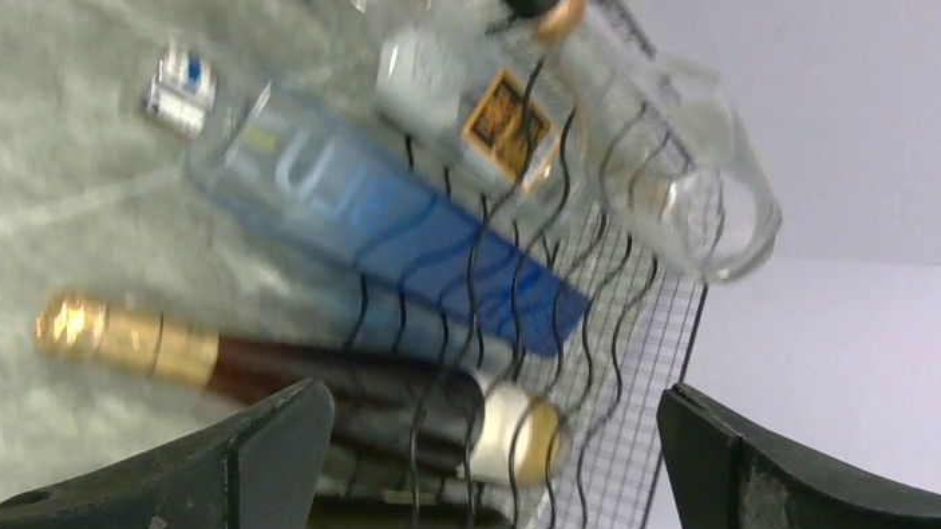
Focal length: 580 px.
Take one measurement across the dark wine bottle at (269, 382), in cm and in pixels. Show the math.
Physical size: about 30.5 cm
Edges: (34, 333), (561, 444)
Size in pixels = sqrt((561 - 34)^2 + (444 - 333)^2) = 539 px
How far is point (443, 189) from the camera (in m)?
0.392
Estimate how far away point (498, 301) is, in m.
0.378
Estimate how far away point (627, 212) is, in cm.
33.3
